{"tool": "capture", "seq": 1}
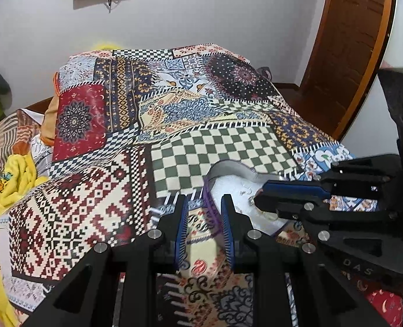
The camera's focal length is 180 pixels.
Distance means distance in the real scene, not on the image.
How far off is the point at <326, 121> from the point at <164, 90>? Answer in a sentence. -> The distance of the point at <164, 90> from the point at <326, 121> is about 185.1 cm.
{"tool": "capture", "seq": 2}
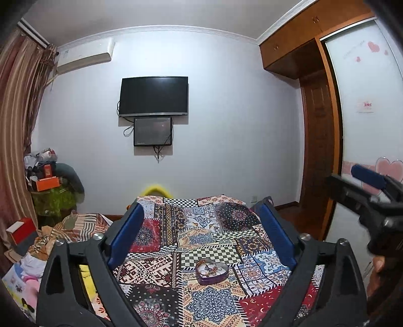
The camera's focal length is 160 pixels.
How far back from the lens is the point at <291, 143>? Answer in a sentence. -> The point at <291, 143> is at a depth of 198.5 cm.
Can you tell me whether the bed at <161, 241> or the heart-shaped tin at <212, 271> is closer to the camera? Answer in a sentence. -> Of the bed at <161, 241> and the heart-shaped tin at <212, 271>, the one in front from the camera's view is the heart-shaped tin.
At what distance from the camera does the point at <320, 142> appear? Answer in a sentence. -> The camera is separated from the point at <320, 142> by 162.4 cm.
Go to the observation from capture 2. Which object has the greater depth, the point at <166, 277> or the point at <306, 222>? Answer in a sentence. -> Of the pair the point at <166, 277> and the point at <306, 222>, the one farther out is the point at <306, 222>.
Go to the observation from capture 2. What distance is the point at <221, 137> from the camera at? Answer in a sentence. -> The camera is separated from the point at <221, 137> by 173.4 cm.
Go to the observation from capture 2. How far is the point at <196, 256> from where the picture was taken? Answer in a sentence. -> The camera is separated from the point at <196, 256> by 47.2 cm.
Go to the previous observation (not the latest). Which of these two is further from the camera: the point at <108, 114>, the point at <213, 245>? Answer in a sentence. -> Depth comparison of the point at <108, 114> and the point at <213, 245>: the farther is the point at <108, 114>.
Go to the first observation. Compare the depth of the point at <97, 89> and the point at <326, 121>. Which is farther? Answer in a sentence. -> Between the point at <97, 89> and the point at <326, 121>, the greater distance from the camera belongs to the point at <326, 121>.
